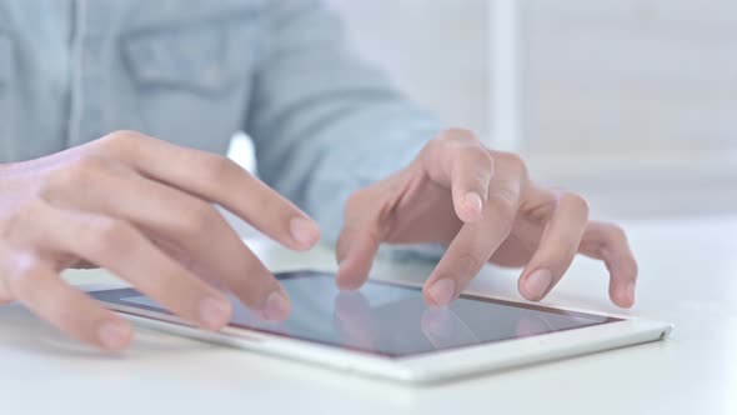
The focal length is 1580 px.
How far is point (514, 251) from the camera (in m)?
0.933
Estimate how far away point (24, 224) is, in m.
0.703
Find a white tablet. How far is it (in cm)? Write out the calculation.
Pixel: (400, 331)
Opposite edges: (90, 291), (660, 336)
Span in pixels = √((660 - 90)² + (336 - 291)²) = 572 px
Real span ≈ 25.1 cm
Distance from the camera = focal length × real span / span in pixels = 1580 × 25.1 / 572 = 69.3 cm
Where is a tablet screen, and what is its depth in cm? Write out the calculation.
Pixel: (387, 316)
Opposite edges: (95, 294), (616, 320)
Span in pixels = √((616 - 95)² + (320 - 294)²) = 522 px
Real span ≈ 23.8 cm
Distance from the camera = focal length × real span / span in pixels = 1580 × 23.8 / 522 = 72.0 cm
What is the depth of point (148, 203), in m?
0.701
